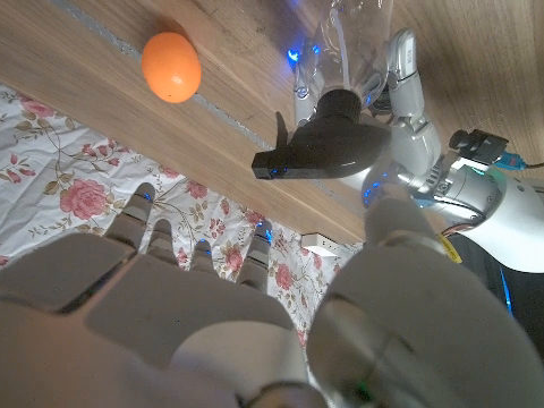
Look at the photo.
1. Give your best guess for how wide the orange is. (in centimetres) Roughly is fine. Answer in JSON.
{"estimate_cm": 7}
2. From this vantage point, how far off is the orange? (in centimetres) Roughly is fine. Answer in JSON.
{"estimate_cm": 30}
